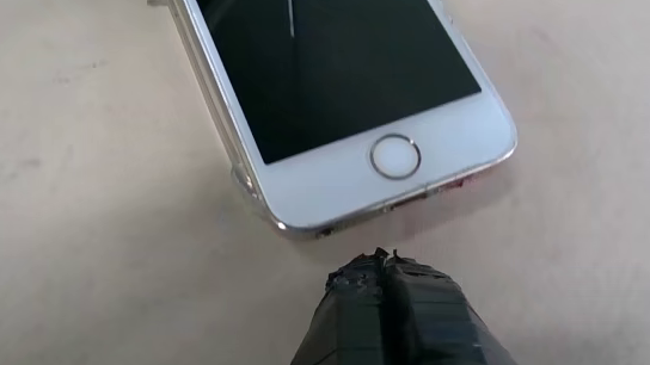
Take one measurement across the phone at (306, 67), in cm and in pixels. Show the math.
Actual size ≈ 6.4 cm
Opposite edges: (208, 105), (446, 14)
Apparent size = √((446 − 208)² + (105 − 14)²) = 255 px
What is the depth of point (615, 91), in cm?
13.0
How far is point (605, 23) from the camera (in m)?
0.138
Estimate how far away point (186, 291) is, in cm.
10.3
